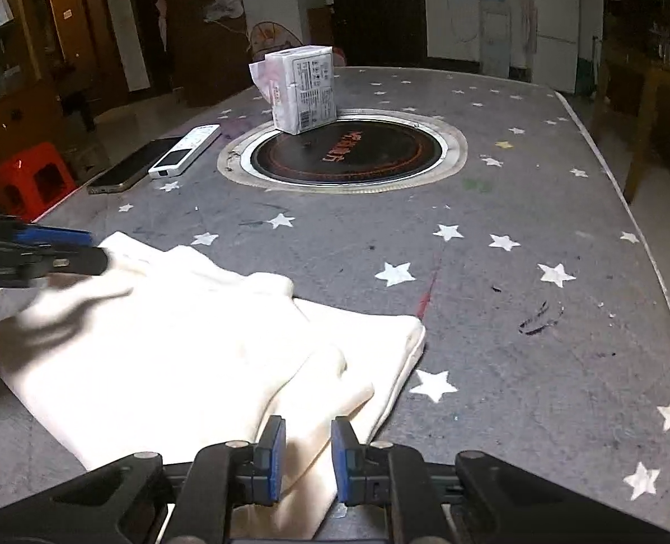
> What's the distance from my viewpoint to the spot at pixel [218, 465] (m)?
about 0.080 metres
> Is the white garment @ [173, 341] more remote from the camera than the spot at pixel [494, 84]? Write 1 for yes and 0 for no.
0
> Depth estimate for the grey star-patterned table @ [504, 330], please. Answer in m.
about 0.245 metres
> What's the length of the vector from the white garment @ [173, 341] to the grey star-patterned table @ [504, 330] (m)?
about 0.203 metres
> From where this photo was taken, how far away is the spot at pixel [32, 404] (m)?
about 0.201 metres
